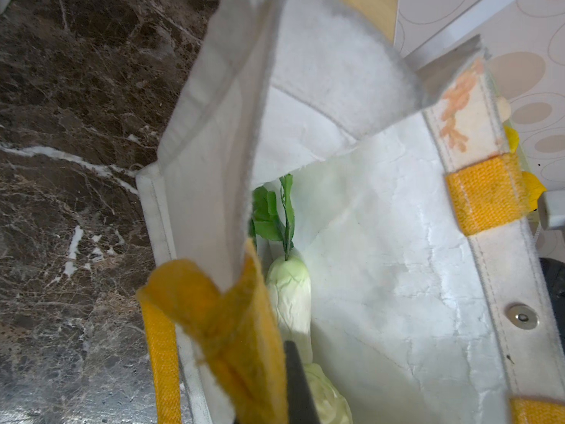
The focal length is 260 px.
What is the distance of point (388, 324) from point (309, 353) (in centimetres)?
8.9

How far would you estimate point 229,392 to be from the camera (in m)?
0.07

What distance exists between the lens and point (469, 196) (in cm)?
16.0

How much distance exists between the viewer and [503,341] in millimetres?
174

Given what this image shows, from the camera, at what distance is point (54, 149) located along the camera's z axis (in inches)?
8.44

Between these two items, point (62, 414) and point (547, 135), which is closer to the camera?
point (62, 414)

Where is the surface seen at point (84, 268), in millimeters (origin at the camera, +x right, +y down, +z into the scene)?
(-171, 45, 214)

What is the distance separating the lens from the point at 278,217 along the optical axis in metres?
0.27

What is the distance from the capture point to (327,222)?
245 mm

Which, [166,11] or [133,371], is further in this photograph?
[166,11]

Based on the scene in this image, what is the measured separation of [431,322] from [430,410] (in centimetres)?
7.1

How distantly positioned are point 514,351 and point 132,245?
30.2 cm

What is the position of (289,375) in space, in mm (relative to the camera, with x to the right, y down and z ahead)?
(2, 44, 75)

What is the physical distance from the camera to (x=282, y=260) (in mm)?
269

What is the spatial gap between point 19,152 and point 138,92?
0.11 m

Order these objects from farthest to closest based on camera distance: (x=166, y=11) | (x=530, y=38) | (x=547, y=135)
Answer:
(x=547, y=135) → (x=530, y=38) → (x=166, y=11)

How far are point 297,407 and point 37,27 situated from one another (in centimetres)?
33.6

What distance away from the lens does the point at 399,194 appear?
18.5cm

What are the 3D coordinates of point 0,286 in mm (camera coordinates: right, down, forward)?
(-215, 53, 187)

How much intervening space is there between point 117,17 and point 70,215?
192mm

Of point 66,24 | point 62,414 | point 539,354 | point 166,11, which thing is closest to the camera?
point 539,354

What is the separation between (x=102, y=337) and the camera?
0.21 m

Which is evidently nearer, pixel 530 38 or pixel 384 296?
pixel 384 296
